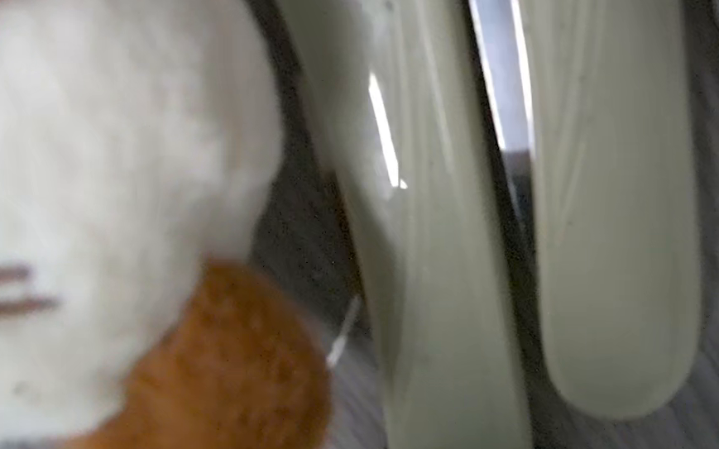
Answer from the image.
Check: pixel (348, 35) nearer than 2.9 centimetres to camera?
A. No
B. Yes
A.
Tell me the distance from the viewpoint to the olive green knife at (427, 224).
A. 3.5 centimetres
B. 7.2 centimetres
B.
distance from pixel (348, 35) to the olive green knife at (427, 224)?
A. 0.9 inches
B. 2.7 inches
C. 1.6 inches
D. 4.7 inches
A.
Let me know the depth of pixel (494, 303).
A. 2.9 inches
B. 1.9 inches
A.
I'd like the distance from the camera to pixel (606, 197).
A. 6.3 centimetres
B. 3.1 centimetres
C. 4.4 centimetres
A.
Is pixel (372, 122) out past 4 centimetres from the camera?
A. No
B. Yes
B.
